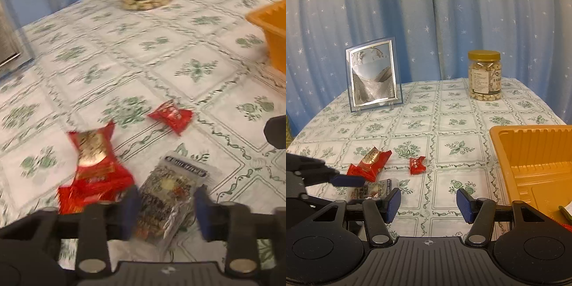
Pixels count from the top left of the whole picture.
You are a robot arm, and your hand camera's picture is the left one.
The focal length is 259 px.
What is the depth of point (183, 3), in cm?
43.5
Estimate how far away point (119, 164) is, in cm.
19.4
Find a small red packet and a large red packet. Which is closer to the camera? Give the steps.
Small red packet: pixel (172, 116), depth ~ 23.0 cm
Large red packet: pixel (95, 166), depth ~ 18.8 cm
Comparison: 18.8 < 23.0
Closer to the camera: large red packet
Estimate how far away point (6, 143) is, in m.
0.243
